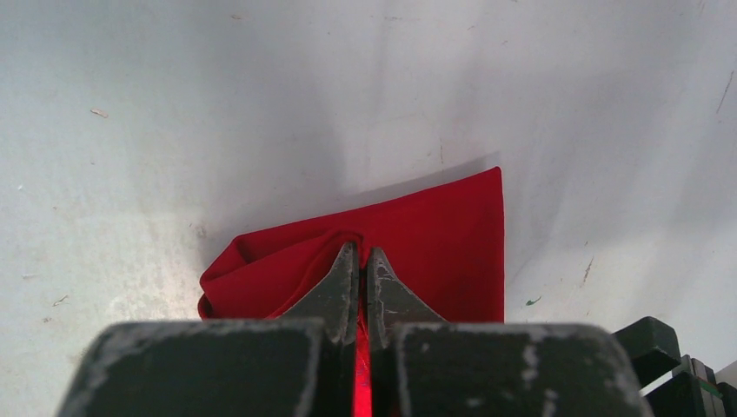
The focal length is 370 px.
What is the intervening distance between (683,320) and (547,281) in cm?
19.3

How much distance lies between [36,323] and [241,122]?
4.23 inches

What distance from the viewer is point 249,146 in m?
0.142

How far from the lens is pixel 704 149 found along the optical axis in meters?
0.246

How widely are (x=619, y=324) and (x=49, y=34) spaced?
0.370 m

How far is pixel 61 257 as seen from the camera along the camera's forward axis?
133 millimetres

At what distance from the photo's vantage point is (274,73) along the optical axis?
0.136 metres

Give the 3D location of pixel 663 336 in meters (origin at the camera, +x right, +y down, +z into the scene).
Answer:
(0.116, 0.050, 0.146)

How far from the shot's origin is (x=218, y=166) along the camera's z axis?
0.463 feet

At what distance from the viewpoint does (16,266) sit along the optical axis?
0.130 meters

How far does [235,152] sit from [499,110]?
120 millimetres

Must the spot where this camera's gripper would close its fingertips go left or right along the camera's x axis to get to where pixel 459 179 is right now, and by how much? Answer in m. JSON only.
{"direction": "right", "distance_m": 0.045}

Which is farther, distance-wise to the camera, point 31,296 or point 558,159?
point 558,159

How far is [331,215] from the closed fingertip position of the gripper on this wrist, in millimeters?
26

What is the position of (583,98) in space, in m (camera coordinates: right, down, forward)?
(0.111, -0.058, 0.192)

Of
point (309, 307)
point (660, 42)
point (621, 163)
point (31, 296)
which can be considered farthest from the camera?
point (621, 163)

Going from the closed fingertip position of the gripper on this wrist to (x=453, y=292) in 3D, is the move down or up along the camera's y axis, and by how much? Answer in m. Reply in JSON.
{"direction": "down", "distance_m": 0.027}

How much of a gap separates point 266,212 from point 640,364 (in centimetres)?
15.9

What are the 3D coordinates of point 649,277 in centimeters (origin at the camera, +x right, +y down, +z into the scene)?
(21.2, 5.1, 28.1)

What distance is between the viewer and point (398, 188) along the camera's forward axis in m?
0.173

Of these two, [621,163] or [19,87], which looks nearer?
[19,87]

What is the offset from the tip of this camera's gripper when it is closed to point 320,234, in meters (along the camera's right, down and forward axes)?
(-0.020, -0.007, 0.013)

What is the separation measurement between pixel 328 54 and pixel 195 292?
0.111 m

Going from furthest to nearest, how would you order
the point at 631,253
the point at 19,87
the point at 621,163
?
the point at 631,253, the point at 621,163, the point at 19,87

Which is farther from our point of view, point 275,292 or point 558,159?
point 558,159

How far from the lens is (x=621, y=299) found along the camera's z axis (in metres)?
0.278

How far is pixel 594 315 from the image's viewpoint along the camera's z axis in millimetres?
273
